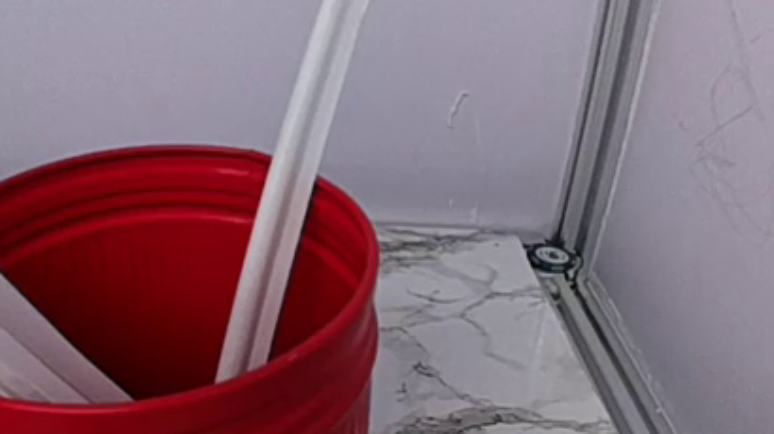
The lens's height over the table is 21.7 cm.
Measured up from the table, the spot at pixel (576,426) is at 0.0 cm.
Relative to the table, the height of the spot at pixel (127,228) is 13.1 cm.
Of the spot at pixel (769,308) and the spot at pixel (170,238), the spot at pixel (769,308) is lower.
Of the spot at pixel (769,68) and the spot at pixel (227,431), the spot at pixel (227,431) is lower.
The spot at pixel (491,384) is 0.0 cm above the table.
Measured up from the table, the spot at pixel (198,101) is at 7.8 cm.
